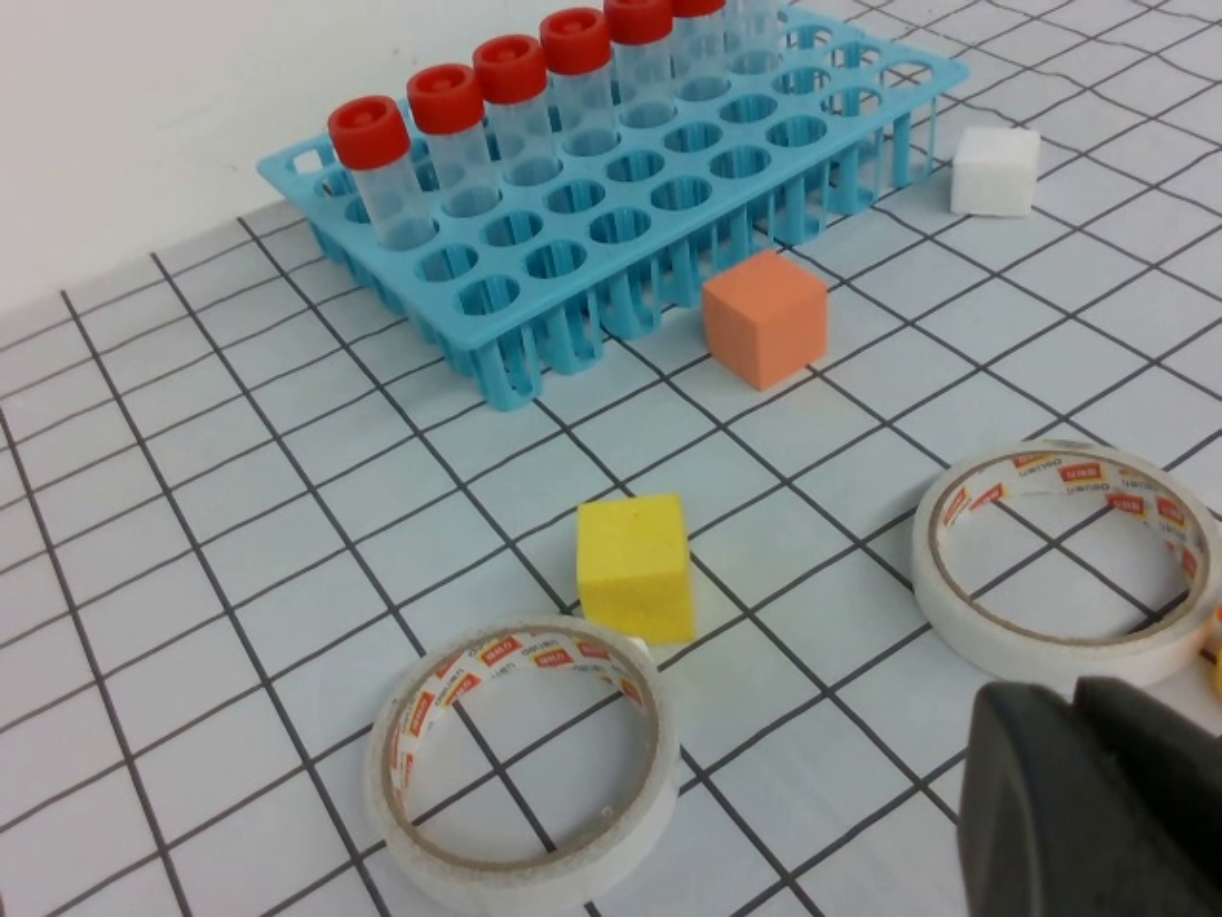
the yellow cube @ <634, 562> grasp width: 3.6 centimeters
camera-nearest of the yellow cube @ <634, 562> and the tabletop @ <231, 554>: The yellow cube
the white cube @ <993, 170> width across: 3.6 centimeters
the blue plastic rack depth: 47.5 centimeters
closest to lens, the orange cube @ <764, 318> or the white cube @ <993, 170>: The orange cube
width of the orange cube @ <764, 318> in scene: 5.4 centimeters
